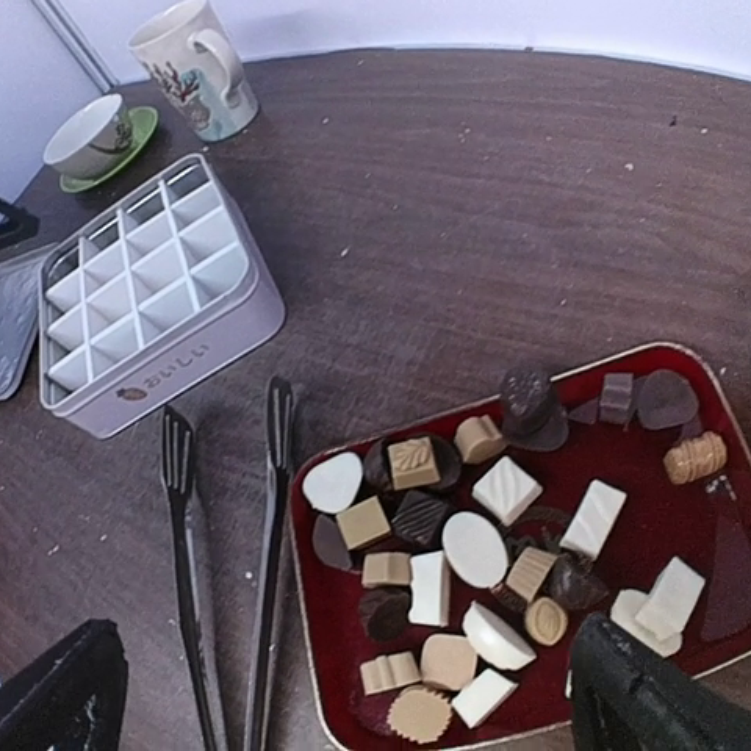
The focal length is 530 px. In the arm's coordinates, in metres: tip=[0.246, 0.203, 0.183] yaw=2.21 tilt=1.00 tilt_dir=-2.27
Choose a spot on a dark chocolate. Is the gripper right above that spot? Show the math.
Dark chocolate: at (420, 517)
Spot straight below the gripper: (457, 654)
Error right in the image: about -0.013 m
Error up in the image: about 0.070 m
Image right, in the arm's axes = (cos(yaw), sin(yaw)) = (cos(2.21), sin(2.21)) = (-0.597, 0.803)
Image up, in the arm's axes = (-sin(yaw), cos(yaw)) = (-0.803, -0.597)
Move = error right * image right + error up * image up = -0.013 * (-0.597, 0.803) + 0.070 * (-0.803, -0.597) = (-0.048, -0.052) m
Target = tip + move = (0.246, 0.203) + (-0.048, -0.052) = (0.198, 0.151) m
Length of the move = sqrt((-0.048)^2 + (-0.052)^2) = 0.071 m
Lined up (within 0.02 m)? 0.071 >= 0.02, so no
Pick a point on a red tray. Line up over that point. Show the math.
Red tray: at (664, 523)
Spot straight below the gripper: (457, 654)
Error right in the image: about 0.110 m
Error up in the image: about 0.049 m
Image right, in the arm's axes = (cos(yaw), sin(yaw)) = (cos(2.21), sin(2.21)) = (-0.597, 0.803)
Image up, in the arm's axes = (-sin(yaw), cos(yaw)) = (-0.803, -0.597)
Move = error right * image right + error up * image up = 0.110 * (-0.597, 0.803) + 0.049 * (-0.803, -0.597) = (-0.105, 0.059) m
Target = tip + move = (0.246, 0.203) + (-0.105, 0.059) = (0.141, 0.262) m
Length of the move = sqrt((-0.105)^2 + 0.059^2) = 0.120 m
Lined up before moving (within 0.02 m)? 0.120 >= 0.02, so no
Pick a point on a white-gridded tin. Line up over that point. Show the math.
White-gridded tin: at (160, 293)
Spot straight below the gripper: (457, 654)
Error right in the image: about -0.170 m
Error up in the image: about 0.227 m
Image right, in the arm's axes = (cos(yaw), sin(yaw)) = (cos(2.21), sin(2.21)) = (-0.597, 0.803)
Image up, in the arm's axes = (-sin(yaw), cos(yaw)) = (-0.803, -0.597)
Move = error right * image right + error up * image up = -0.170 * (-0.597, 0.803) + 0.227 * (-0.803, -0.597) = (-0.081, -0.272) m
Target = tip + move = (0.246, 0.203) + (-0.081, -0.272) = (0.165, -0.069) m
Length of the move = sqrt((-0.081)^2 + (-0.272)^2) = 0.284 m
Lined up before moving (within 0.02 m)? 0.284 >= 0.02, so no
